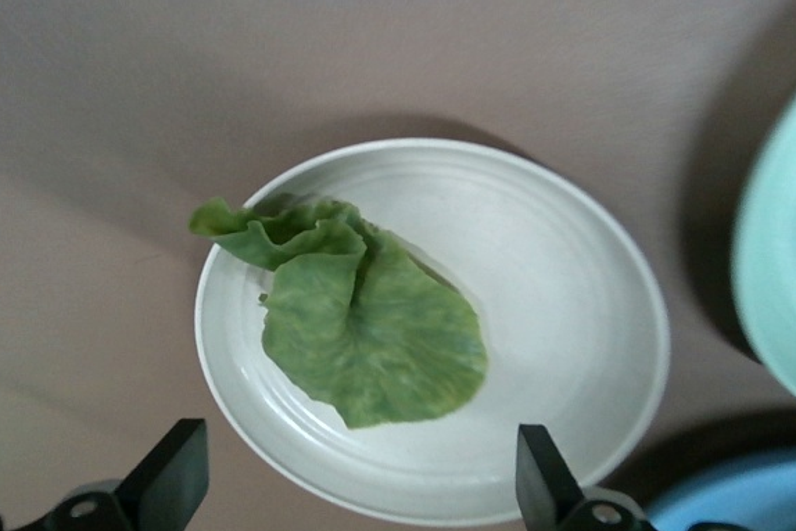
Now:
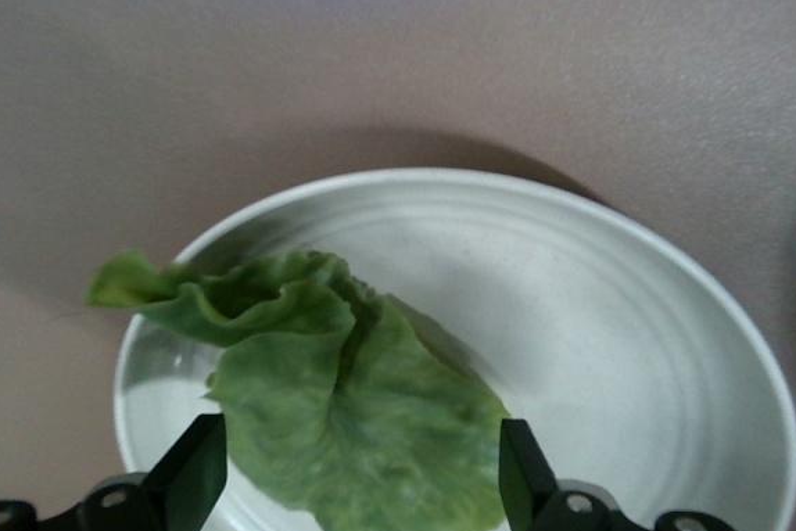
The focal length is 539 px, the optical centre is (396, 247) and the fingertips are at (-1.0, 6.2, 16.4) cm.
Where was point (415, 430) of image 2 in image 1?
[410, 331]
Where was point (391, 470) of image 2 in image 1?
[393, 364]
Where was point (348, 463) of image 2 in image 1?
[362, 359]
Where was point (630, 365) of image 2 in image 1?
[560, 277]
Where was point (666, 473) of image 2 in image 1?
[590, 356]
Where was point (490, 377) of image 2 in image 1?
[461, 288]
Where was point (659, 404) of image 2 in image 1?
[581, 305]
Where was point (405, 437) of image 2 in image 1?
[403, 338]
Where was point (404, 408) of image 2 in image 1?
[401, 313]
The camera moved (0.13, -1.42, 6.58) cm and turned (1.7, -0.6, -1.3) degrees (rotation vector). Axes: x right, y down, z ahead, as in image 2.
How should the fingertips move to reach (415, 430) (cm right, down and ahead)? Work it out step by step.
Same point in image 1: (410, 331)
Lens distortion: small
Without the rotation = (410, 331) rotated by (-1.7, 0.6, 1.3) degrees = (414, 348)
Shift in y = 348 - 430 = -82 px
Pixels from centre = 348 - 247 = 101 px
Depth = (focal length * move down - pixels from centre * move ahead) / shift = (539 * (-1.42) - 101 * 6.58) / (-82) = (-765.38 - 664.58) / (-82) = -1429.96 / (-82) = 17.4 cm
Right of the camera = (x - centre x) * depth / focal length = (415 - 396) * 17.4 / 539 = 0.6 cm
Down from the camera = (y - centre y) * depth / focal length = (430 - 247) * 17.4 / 539 = 5.9 cm
Offset = (right, down, depth) - fingertips = (0.6, 5.9, 17.4) - (-1.0, 6.2, 16.4) = (1.6, -0.3, 1.0) cm
Between the fingers? maybe
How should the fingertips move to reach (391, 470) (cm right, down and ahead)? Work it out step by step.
Same point in image 1: (393, 364)
Lens distortion: small
Without the rotation = (393, 364) rotated by (-1.7, 0.6, 1.3) degrees = (396, 381)
Shift in y = 381 - 470 = -89 px
Pixels from centre = 381 - 247 = 134 px
Depth = (focal length * move down - pixels from centre * move ahead) / shift = (539 * (-1.42) - 134 * 6.58) / (-89) = (-765.38 - 881.72) / (-89) = -1647.1 / (-89) = 18.5 cm
Right of the camera = (x - centre x) * depth / focal length = (391 - 396) * 18.5 / 539 = -0.2 cm
Down from the camera = (y - centre y) * depth / focal length = (470 - 247) * 18.5 / 539 = 7.7 cm
Offset = (right, down, depth) - fingertips = (-0.2, 7.7, 18.5) - (-1.0, 6.2, 16.4) = (0.8, 1.5, 2.1) cm
Between the fingers? no
